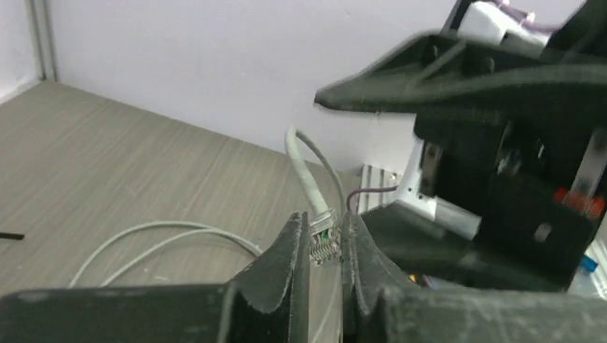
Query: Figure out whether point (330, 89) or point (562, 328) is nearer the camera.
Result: point (562, 328)
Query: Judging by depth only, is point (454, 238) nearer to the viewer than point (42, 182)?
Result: yes
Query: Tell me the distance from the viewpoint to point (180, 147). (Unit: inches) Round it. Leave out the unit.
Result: 32
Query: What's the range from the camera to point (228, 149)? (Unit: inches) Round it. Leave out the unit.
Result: 34
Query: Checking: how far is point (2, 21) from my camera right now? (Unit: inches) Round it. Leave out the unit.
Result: 30
